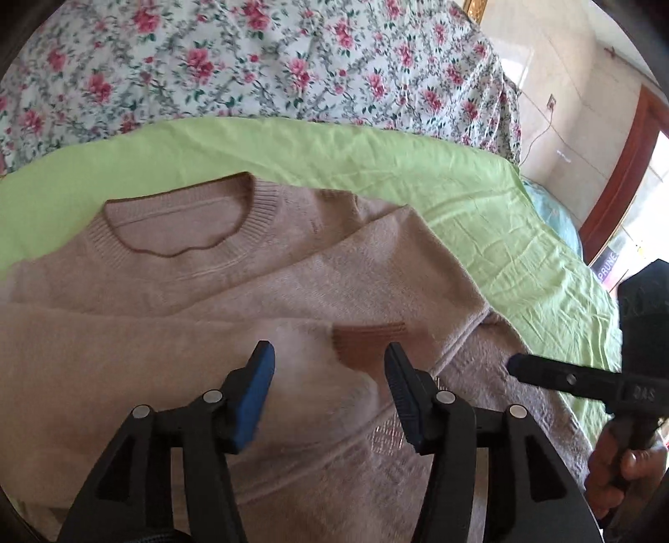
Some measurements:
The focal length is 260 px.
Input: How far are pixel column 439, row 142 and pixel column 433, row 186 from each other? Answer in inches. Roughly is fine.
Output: 7 inches
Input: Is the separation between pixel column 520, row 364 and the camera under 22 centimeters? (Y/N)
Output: Y
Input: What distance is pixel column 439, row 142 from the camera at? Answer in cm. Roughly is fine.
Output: 45 centimeters
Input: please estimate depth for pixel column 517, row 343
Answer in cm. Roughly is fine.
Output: 20 centimeters
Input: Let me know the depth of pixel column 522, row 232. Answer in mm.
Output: 406 millimeters
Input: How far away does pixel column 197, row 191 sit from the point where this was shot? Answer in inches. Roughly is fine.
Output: 9 inches
